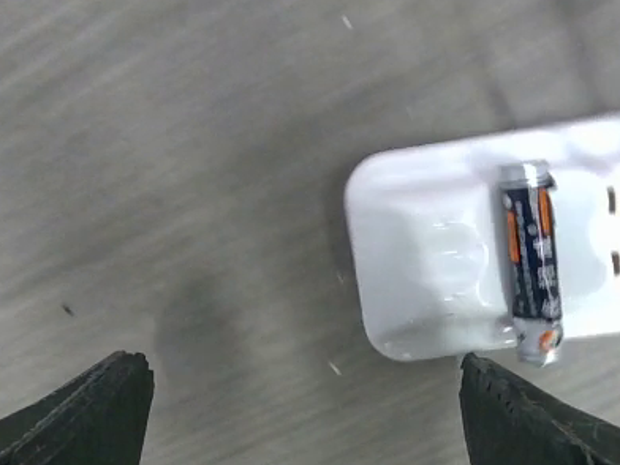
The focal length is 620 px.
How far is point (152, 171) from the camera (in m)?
0.155
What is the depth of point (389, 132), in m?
0.150
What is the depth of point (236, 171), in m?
0.154
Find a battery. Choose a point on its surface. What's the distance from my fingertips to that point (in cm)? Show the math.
Where the fingertips would meet: at (305, 372), depth ≈ 14.9 cm
Battery: at (527, 182), depth ≈ 14.0 cm
Ahead = object depth - fingertip depth = 14.0 - 14.9 = -0.9 cm
Right of the fingertips ≈ 5.0 cm
Down from the fingertips ≈ -4.4 cm
Straight-line distance = √(ahead² + right² + down²) = √((-0.9)² + 5.0² + (-4.4)²) = 6.7 cm
